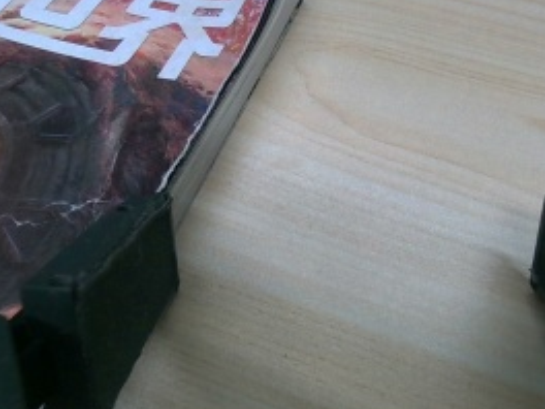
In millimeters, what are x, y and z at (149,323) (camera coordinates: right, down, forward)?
(-21, 21, 81)

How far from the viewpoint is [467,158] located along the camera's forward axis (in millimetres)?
111

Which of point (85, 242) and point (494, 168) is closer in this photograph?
point (85, 242)

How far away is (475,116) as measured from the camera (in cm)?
11.7

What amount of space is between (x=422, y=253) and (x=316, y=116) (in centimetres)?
4.6

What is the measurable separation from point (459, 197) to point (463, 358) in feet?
0.124

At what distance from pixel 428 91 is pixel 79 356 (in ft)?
0.344

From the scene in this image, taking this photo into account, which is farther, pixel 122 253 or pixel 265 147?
pixel 265 147

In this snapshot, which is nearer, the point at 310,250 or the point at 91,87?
the point at 310,250

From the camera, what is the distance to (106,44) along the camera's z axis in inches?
5.45

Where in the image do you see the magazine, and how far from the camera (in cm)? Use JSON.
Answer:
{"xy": [31, 116], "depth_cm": 12.9}

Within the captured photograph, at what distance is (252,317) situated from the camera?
9.9 cm

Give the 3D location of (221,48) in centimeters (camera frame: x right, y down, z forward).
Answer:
(-1.5, -4.6, 13.2)

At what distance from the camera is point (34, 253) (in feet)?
0.358

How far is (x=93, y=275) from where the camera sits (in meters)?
0.065

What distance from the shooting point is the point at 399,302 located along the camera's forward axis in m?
0.097

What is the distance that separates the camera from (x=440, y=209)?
0.105 m

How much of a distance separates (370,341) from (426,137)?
55mm
